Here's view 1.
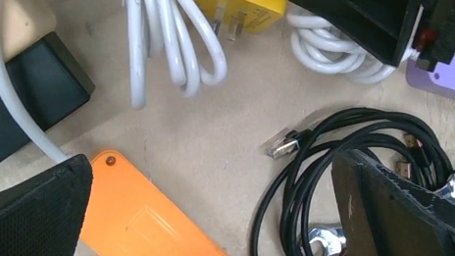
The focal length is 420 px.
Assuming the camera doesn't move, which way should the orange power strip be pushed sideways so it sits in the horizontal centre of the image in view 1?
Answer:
right
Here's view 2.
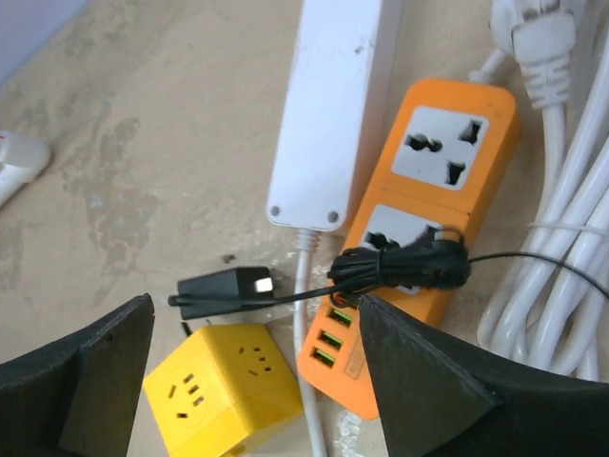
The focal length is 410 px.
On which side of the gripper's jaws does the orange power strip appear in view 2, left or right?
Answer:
right
